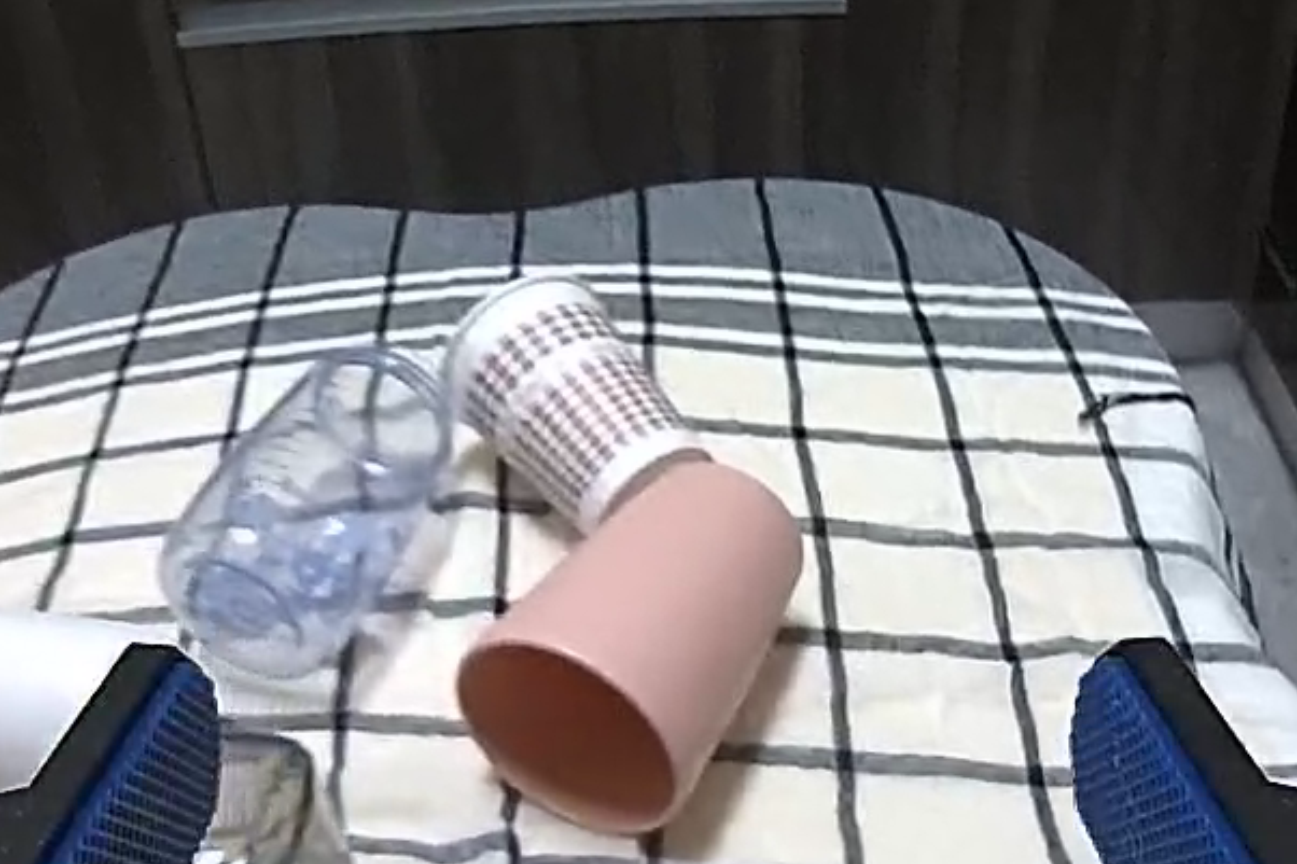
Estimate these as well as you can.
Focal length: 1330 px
Prompt: Does the pink cup at x=595, y=651 measure less than 13 cm in width?
(A) No (B) Yes
Response: B

Prompt: Along the camera's axes, how far is it from the patterned paper cup at x=546, y=378 to the pink cup at x=595, y=651 in each of left/right, up/down and forward/back?
(A) left by 2.2 cm; up by 6.5 cm; back by 12.7 cm (B) right by 2.2 cm; down by 6.5 cm; back by 12.7 cm (C) left by 2.2 cm; down by 6.5 cm; back by 12.7 cm (D) right by 2.2 cm; up by 6.5 cm; back by 12.7 cm
Response: B

